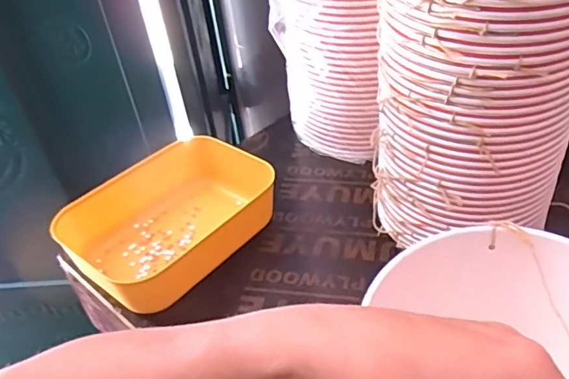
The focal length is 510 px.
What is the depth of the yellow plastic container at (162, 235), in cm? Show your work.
Edges: (91, 280), (245, 150)
Physical span ~ 19.8 cm
Span in pixels = sqrt((245 - 91)**2 + (280 - 150)**2) = 202 px
Distance = focal length * physical span / span in pixels = 510 * 19.8 / 202 = 50.0 cm
